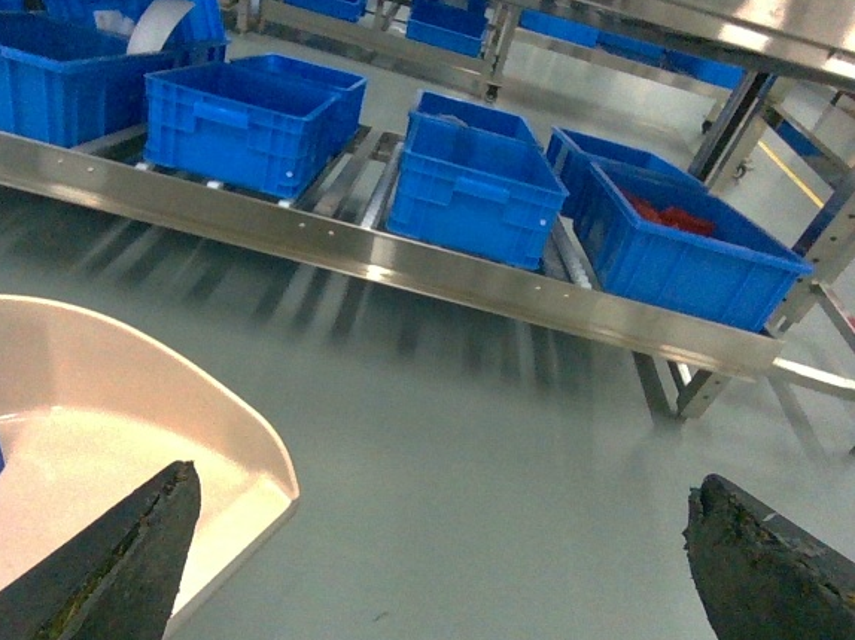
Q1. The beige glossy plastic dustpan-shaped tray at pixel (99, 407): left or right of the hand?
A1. Looks like left.

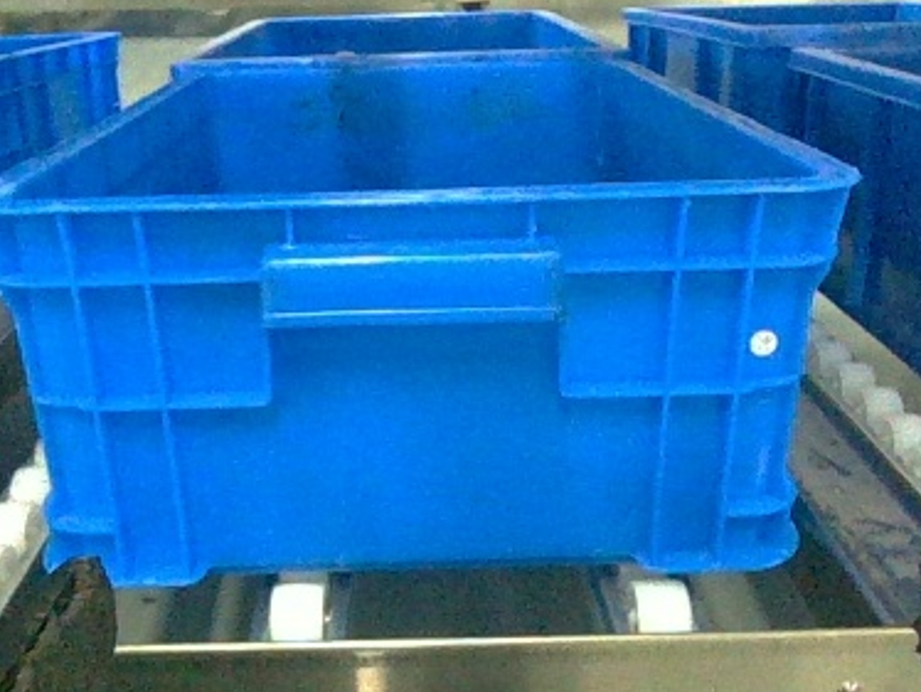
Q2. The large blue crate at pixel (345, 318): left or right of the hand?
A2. Looks like left.

